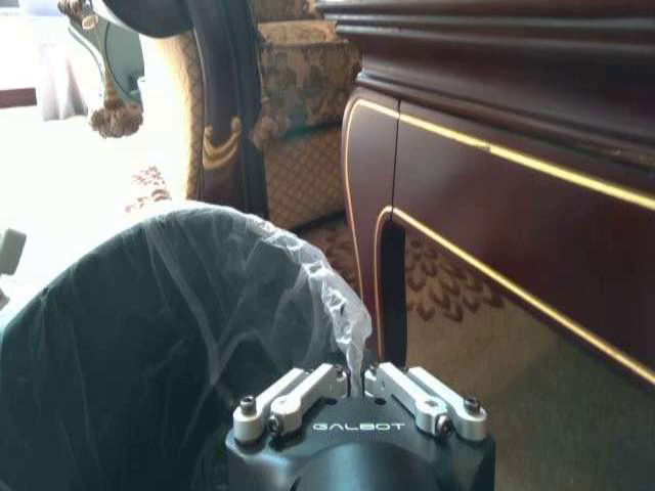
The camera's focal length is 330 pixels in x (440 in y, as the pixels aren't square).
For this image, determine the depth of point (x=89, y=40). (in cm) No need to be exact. 194 cm.
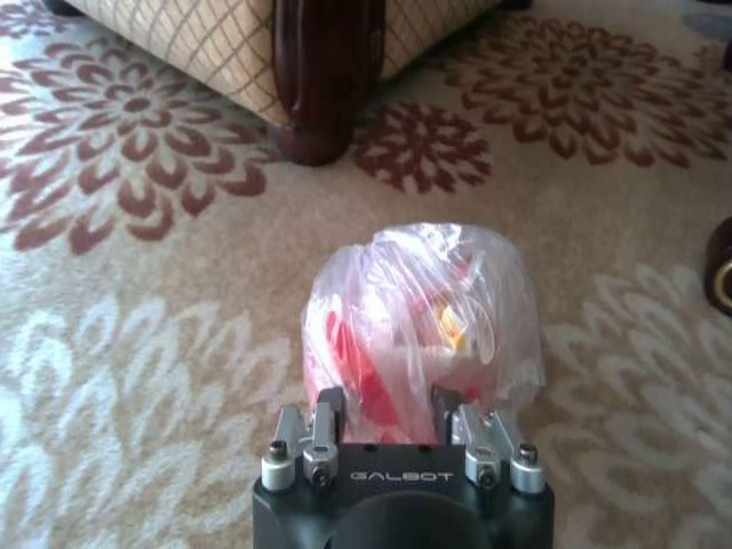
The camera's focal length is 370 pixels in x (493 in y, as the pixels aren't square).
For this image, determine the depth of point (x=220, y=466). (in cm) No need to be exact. 28 cm.
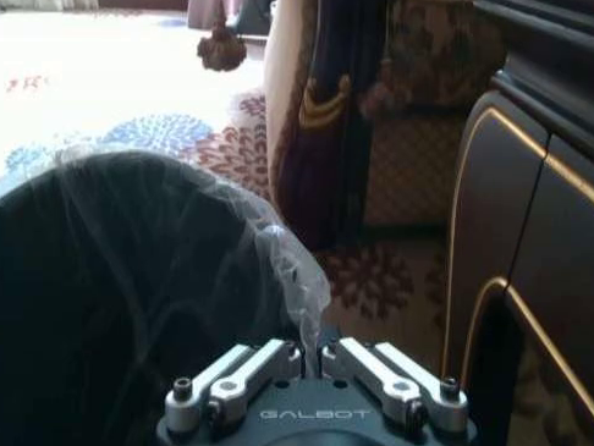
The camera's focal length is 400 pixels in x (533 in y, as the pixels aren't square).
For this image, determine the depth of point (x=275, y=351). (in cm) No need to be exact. 17 cm.
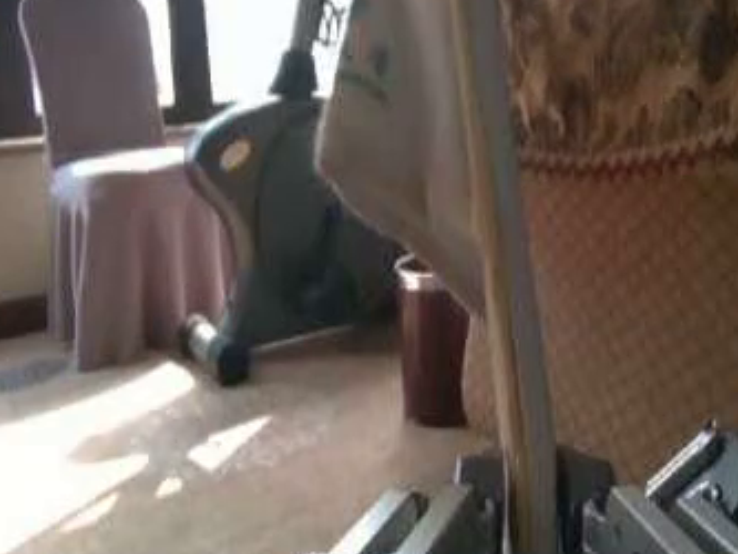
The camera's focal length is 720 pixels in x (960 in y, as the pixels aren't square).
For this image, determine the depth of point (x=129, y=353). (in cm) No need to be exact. 220 cm.
